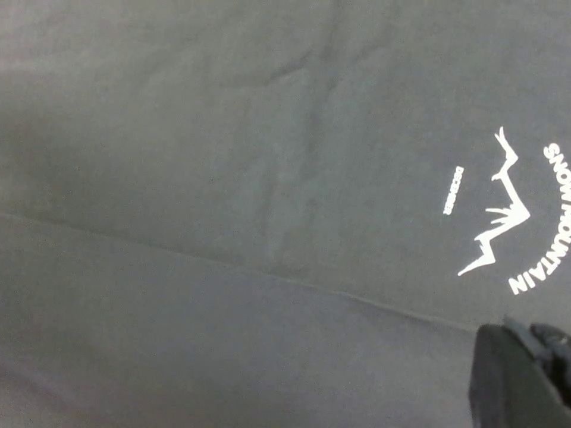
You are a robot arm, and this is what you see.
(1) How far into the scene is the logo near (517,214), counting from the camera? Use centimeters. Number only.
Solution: 30.3
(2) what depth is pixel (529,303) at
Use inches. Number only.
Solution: 11.5
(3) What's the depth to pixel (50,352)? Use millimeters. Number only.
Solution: 288
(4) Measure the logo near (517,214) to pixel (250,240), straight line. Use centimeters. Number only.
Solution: 15.3
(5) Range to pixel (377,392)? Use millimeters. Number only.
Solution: 285
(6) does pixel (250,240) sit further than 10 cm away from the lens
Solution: yes
